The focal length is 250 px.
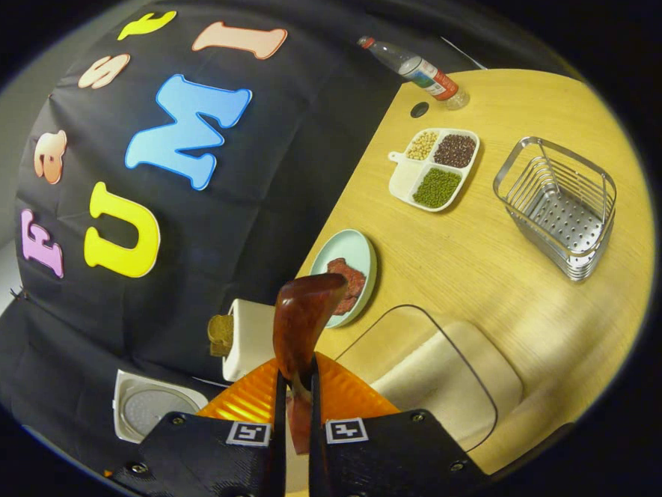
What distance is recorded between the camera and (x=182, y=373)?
0.79 metres

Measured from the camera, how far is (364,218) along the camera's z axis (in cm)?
49.4

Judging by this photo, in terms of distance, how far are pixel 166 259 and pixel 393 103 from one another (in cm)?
83.0

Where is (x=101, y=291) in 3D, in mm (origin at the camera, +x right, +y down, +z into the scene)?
(-821, 175, 553)

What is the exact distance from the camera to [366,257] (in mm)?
431

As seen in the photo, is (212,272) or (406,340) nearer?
(406,340)

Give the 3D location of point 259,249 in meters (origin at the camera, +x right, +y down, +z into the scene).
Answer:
(-0.208, 0.003, 0.676)

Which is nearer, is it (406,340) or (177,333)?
(406,340)

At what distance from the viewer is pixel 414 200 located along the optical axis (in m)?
0.36

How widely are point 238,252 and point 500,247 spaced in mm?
637

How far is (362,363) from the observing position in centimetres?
34.4

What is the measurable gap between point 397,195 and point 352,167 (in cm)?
29.2

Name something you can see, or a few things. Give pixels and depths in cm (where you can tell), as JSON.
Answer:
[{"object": "dark brown wooden spoon", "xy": [303, 318], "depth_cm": 9.0}, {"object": "clear rice tub", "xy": [436, 374]}]

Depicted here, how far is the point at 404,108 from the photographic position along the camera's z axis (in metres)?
0.46

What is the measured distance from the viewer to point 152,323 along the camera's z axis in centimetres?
66.5

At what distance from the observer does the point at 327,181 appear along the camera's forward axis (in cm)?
63.9

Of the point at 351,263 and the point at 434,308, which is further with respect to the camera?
the point at 351,263

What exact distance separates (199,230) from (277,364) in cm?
61.0
